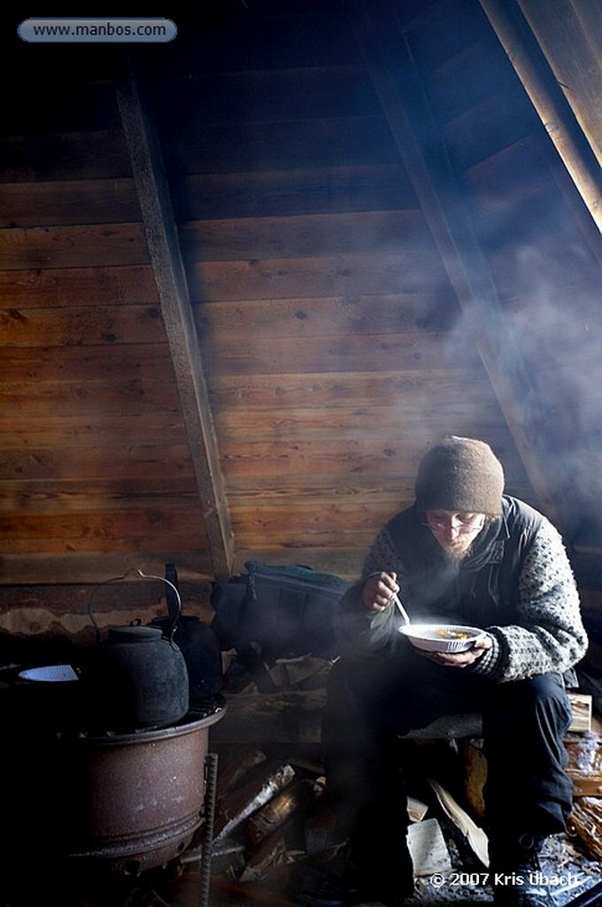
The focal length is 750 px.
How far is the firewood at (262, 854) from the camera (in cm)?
220.3
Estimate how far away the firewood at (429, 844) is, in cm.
216.4
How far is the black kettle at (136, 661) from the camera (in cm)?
184.4
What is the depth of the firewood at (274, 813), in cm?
232.8
